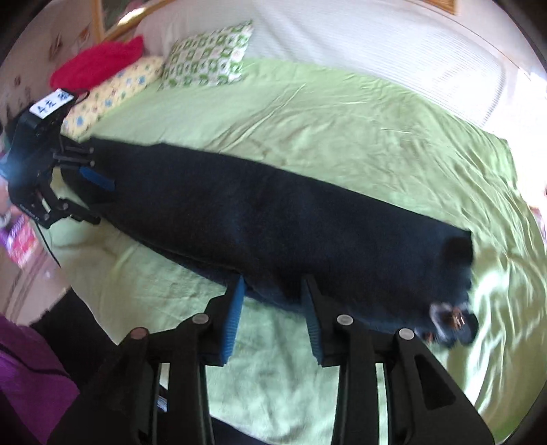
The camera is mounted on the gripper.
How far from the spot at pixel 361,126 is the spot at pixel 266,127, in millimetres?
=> 164 mm
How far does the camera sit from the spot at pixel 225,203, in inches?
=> 7.1 in
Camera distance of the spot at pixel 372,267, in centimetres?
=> 13.1 cm
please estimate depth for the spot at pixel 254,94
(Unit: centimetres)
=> 45.2 cm
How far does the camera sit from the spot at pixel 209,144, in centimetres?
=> 32.2 cm
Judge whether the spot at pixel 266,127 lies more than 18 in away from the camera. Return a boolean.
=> false
